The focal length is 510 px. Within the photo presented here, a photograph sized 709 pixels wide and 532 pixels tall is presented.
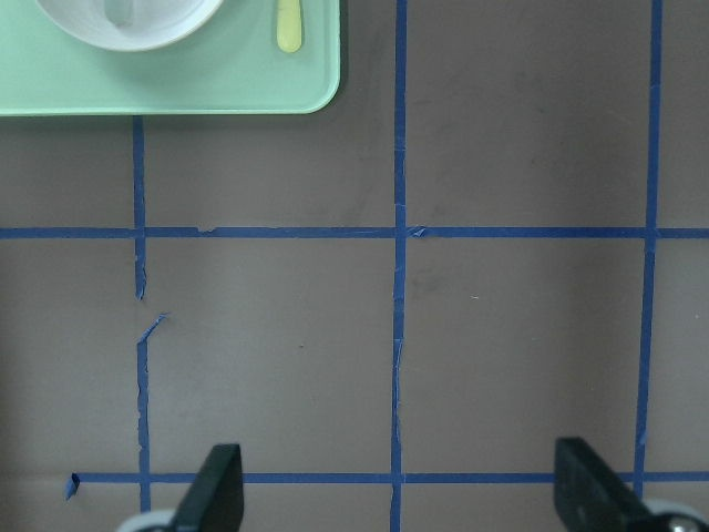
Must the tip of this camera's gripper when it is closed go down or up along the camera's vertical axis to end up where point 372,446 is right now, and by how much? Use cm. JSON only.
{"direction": "down", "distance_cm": 11.5}

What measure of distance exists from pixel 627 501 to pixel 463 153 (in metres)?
0.400

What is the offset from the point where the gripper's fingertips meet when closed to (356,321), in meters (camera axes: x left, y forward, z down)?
(0.012, 0.327, -0.006)

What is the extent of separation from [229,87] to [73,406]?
33.6 cm

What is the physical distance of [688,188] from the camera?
0.480 metres

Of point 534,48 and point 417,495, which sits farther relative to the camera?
point 417,495

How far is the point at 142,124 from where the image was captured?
0.473 meters

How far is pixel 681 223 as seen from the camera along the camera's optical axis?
19.01 inches

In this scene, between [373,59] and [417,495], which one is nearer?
[373,59]

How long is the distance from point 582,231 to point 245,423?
0.368 metres

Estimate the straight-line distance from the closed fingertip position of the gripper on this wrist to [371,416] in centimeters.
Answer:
34.5

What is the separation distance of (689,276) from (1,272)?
0.650 m

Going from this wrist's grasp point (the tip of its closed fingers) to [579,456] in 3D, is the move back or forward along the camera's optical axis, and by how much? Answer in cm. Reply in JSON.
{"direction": "back", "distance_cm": 2.8}

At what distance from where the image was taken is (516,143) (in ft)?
1.563

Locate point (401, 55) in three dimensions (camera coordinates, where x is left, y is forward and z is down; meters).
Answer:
(-0.042, 0.470, -0.194)

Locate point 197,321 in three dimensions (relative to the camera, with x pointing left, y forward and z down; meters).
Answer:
(0.150, 0.487, 0.051)

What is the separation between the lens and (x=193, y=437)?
495mm

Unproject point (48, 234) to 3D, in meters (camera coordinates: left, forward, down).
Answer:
(0.287, 0.479, -0.031)

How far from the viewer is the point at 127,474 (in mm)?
497

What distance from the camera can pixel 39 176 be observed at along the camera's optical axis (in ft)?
1.559

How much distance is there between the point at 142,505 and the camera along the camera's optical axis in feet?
1.636

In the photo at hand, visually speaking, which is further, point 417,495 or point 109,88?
point 417,495

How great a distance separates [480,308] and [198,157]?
11.74 inches

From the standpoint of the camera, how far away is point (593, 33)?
1.538 ft

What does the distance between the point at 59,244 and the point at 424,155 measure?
351 millimetres
